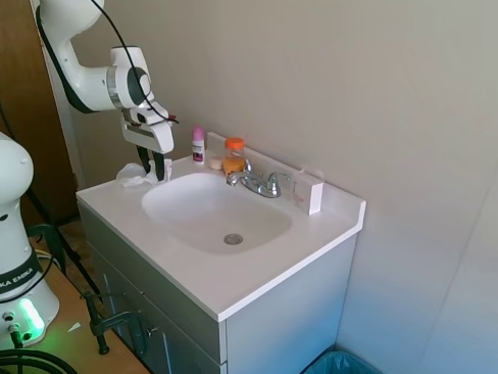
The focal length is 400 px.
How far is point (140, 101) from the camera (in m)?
0.937
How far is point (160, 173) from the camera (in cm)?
111.8
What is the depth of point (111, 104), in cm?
92.5
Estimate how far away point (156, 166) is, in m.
1.104
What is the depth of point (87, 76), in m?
0.902
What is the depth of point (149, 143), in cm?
106.2
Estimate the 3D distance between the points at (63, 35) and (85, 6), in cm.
8.8
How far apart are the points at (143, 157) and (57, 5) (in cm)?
47.7
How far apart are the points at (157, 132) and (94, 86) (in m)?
0.174
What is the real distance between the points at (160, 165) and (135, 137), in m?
0.103
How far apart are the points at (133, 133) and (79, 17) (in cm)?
39.4
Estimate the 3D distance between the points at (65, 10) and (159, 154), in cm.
42.1
